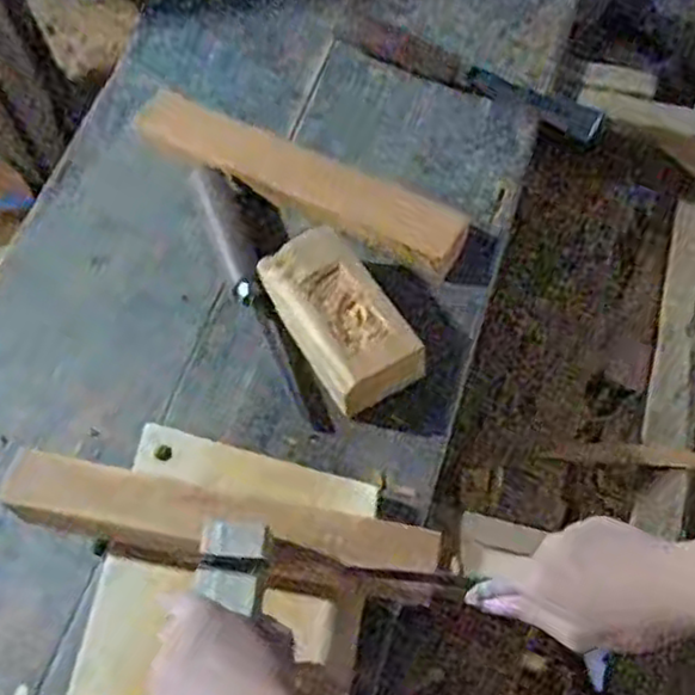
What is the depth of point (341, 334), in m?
0.626
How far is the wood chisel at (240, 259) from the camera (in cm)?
66.7
